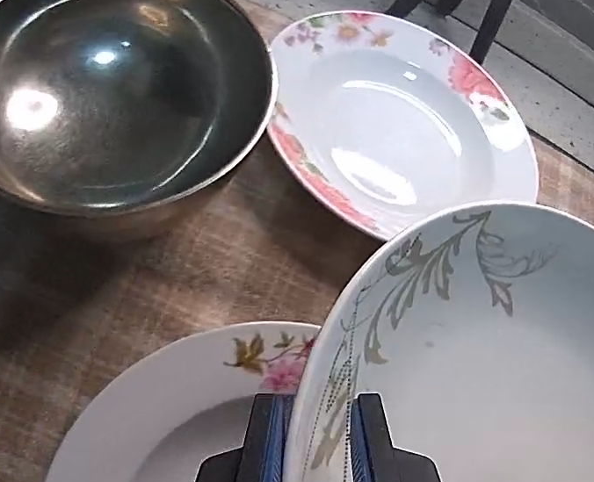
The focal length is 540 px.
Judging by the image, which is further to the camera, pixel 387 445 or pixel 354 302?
pixel 354 302

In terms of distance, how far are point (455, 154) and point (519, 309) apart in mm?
179

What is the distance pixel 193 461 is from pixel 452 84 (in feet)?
0.923

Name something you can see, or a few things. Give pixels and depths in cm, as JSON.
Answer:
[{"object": "leaf-patterned plate", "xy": [514, 413], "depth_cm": 16.5}, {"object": "floral plate", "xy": [154, 477], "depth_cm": 20.1}]

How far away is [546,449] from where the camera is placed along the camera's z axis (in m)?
0.164

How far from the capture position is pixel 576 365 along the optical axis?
176 millimetres

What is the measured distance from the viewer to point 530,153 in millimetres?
320

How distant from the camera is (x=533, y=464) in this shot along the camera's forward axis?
0.529 ft

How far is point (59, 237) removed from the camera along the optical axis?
246mm

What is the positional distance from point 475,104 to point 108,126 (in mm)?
234

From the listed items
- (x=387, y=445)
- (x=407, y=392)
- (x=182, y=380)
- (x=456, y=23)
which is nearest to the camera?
(x=387, y=445)

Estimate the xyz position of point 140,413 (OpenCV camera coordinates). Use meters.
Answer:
(-0.063, 0.068, 0.200)

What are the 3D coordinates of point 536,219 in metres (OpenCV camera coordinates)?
(0.077, -0.007, 0.163)

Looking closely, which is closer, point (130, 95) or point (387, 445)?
point (387, 445)

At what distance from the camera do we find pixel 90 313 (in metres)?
0.237

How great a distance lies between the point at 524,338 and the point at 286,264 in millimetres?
129

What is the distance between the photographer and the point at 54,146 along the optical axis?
0.736 feet

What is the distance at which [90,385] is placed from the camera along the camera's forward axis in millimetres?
223
